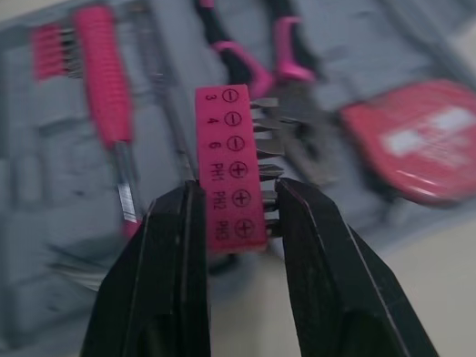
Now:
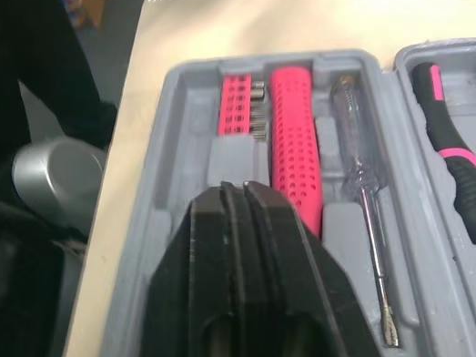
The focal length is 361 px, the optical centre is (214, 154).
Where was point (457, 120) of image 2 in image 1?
[227, 20]
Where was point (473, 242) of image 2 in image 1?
hidden
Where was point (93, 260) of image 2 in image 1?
out of view
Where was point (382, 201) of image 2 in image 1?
[174, 97]
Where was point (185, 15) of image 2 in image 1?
out of view
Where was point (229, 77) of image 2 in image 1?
[36, 30]
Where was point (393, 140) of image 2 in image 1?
[177, 49]
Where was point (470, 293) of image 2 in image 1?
hidden
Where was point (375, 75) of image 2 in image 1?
out of view
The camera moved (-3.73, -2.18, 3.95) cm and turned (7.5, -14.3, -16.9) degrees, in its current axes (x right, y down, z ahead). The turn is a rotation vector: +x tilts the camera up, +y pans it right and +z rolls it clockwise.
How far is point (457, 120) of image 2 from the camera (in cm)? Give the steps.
Match in image 1: (227, 20)
Lens distortion: small
Corrected for the turn = (227, 20) rotated by (-7.5, 14.3, 16.9) degrees = (349, 88)
Shift in x = 349 − 457 = -108 px
Pixels from centre = 349 − 214 = 135 px
Depth = (focal length × move right − pixels from centre × move ahead) / shift = (361 × (-3.73) − 135 × 3.95) / (-108) = (-1346.53 − 533.25) / (-108) = -1879.78 / (-108) = 17.4 cm
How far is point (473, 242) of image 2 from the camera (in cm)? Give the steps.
Match in image 1: hidden, so can't triangulate
Estimated depth ≈ 13.7 cm
